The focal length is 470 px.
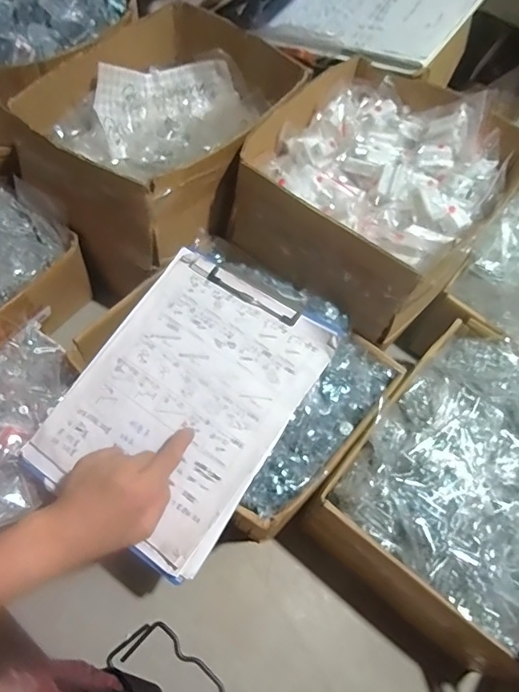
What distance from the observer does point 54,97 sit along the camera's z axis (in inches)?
23.63

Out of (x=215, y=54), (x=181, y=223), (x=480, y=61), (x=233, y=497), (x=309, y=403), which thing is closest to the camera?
(x=233, y=497)

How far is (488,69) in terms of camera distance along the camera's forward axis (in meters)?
0.925

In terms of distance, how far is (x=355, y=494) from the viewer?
49.7 centimetres

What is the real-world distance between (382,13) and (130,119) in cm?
38.4

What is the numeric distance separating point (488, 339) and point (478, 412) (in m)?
0.111

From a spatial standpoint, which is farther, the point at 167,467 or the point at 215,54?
the point at 215,54

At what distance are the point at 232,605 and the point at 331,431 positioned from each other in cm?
23.3

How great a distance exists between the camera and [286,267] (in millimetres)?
630

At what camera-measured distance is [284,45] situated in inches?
27.23

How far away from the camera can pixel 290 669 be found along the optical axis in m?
0.507

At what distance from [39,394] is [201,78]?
20.50 inches

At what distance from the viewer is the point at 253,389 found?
0.493 metres

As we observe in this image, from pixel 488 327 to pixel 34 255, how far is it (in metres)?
0.577

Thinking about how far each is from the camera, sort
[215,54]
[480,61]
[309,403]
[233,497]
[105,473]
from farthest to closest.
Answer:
1. [480,61]
2. [215,54]
3. [309,403]
4. [233,497]
5. [105,473]

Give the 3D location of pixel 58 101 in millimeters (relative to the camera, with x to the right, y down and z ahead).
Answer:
(-260, -312, 608)

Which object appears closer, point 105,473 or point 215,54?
point 105,473

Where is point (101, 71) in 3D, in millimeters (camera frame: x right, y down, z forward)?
(-210, -359, 631)

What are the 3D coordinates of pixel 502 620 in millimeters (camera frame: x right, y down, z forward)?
(236, 268, 462)

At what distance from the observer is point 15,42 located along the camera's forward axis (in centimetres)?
63.3

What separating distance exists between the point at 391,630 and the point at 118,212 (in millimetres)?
578

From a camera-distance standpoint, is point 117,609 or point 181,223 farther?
point 181,223

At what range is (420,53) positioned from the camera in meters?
0.661
